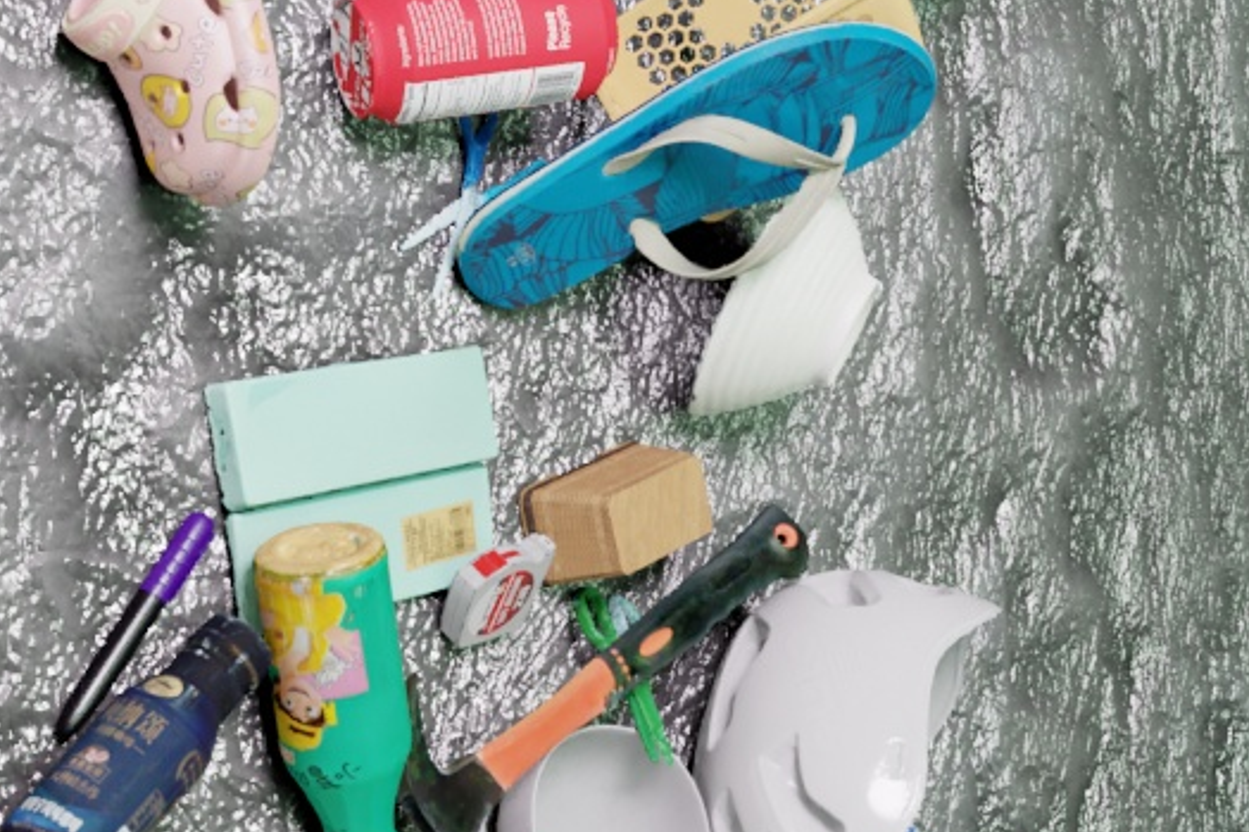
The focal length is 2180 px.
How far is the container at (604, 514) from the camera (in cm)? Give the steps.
Opposite edges: (528, 530), (697, 457)
Real size across the view ≈ 11.0 cm
Size in the image = sqrt((697 - 528)^2 + (530 - 457)^2) = 184 px
Distance = focal length * real size / size in the image = 2180 * 11.0 / 184 = 130.3 cm
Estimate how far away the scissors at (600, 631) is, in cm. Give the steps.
Opposite edges: (590, 584), (668, 764)
Real size across the view ≈ 11.7 cm
Size in the image = sqrt((668 - 590)^2 + (764 - 584)^2) = 196 px
Distance = focal length * real size / size in the image = 2180 * 11.7 / 196 = 130.1 cm
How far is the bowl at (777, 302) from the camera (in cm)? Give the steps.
Opposite edges: (688, 409), (865, 257)
Real size across the view ≈ 14.5 cm
Size in the image = sqrt((865 - 688)^2 + (409 - 257)^2) = 233 px
Distance = focal length * real size / size in the image = 2180 * 14.5 / 233 = 135.7 cm
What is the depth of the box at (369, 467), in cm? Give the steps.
Opposite edges: (220, 493), (496, 452)
Real size across the view ≈ 15.0 cm
Size in the image = sqrt((496 - 220)^2 + (493 - 452)^2) = 279 px
Distance = focal length * real size / size in the image = 2180 * 15.0 / 279 = 117.2 cm
